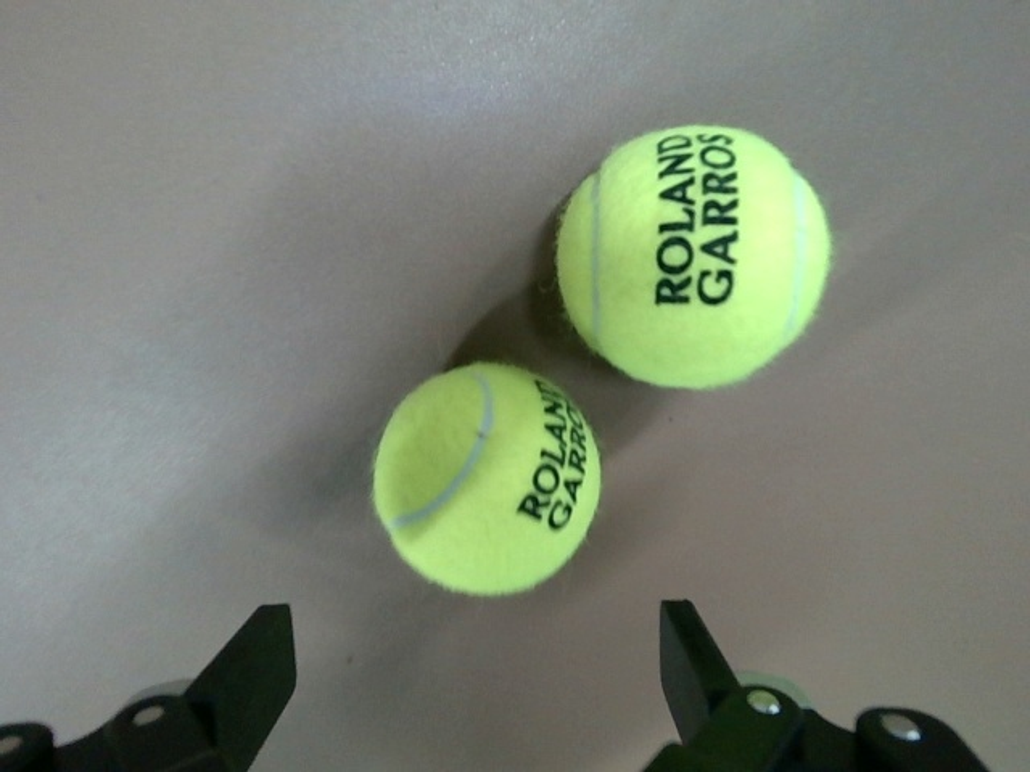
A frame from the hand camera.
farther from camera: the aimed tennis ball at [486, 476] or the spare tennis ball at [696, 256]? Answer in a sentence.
Ranking the aimed tennis ball at [486, 476] and the spare tennis ball at [696, 256] by depth, the farther comes out as the aimed tennis ball.
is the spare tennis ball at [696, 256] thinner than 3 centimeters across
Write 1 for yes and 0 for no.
0
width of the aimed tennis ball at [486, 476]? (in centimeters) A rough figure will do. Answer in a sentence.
For the aimed tennis ball at [486, 476], the width is 6 centimeters.
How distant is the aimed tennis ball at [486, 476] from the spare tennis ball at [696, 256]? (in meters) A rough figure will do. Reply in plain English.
Straight-line distance, the spare tennis ball at [696, 256] to the aimed tennis ball at [486, 476]: 0.08 meters.
